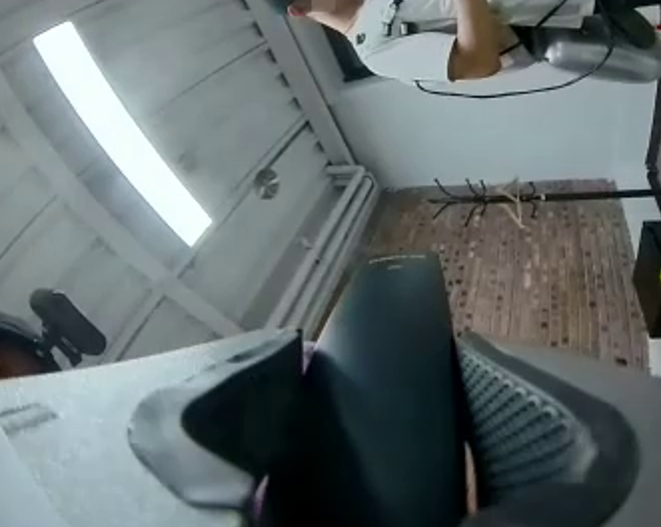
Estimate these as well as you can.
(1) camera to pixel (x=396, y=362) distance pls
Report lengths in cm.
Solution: Pixel (x=396, y=362) appears at a camera distance of 10.2 cm.
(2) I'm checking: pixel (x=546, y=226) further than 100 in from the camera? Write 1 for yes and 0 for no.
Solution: 0
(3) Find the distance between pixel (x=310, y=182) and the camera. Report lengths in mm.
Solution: From the viewpoint of this photo, pixel (x=310, y=182) is 2683 mm away.
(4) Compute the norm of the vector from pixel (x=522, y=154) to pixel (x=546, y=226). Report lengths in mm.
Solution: The distance of pixel (x=522, y=154) from pixel (x=546, y=226) is about 616 mm.
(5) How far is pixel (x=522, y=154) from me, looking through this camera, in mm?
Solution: Relative to the camera, pixel (x=522, y=154) sits at a depth of 1969 mm.
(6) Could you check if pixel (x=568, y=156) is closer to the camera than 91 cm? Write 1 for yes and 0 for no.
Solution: 0
